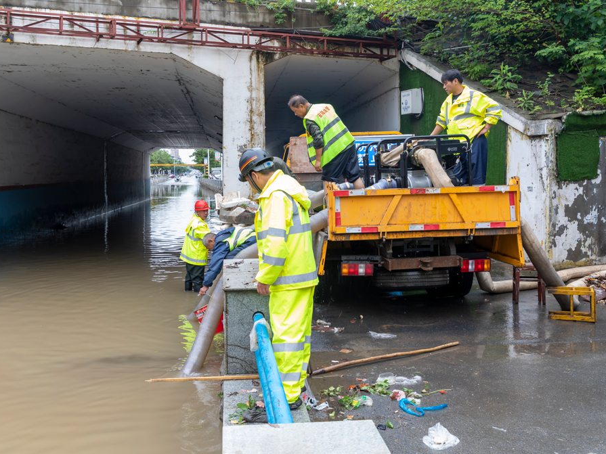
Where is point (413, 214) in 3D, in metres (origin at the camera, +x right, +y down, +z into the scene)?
(1.27, -0.14, 5.50)

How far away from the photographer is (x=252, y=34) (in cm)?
1089

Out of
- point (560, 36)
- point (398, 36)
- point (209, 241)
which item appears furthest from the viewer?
point (398, 36)

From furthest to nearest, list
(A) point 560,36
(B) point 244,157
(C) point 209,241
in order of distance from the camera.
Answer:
(A) point 560,36, (C) point 209,241, (B) point 244,157

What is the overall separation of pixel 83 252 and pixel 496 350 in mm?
10595

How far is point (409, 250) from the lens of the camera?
227 inches

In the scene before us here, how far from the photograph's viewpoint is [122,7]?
34.1ft

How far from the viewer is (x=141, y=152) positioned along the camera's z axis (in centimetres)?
3366

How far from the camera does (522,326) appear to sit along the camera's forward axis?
5540 mm

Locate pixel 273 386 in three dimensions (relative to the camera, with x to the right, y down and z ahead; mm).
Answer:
(-187, 1004, 3007)

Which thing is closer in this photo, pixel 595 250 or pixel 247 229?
pixel 247 229

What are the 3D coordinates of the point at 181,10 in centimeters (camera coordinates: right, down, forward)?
(-265, -472, 1041)

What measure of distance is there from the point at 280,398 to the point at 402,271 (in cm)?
331

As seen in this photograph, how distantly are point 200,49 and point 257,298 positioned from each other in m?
8.30

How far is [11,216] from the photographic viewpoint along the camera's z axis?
14020mm

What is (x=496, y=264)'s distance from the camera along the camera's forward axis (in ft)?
30.3

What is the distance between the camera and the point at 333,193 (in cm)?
538

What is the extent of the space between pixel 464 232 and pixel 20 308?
624cm

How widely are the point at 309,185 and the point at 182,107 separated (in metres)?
9.82

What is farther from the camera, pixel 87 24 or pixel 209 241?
pixel 87 24

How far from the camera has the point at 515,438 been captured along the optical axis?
312cm

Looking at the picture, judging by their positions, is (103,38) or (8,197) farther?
(8,197)

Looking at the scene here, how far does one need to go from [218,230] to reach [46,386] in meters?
4.35
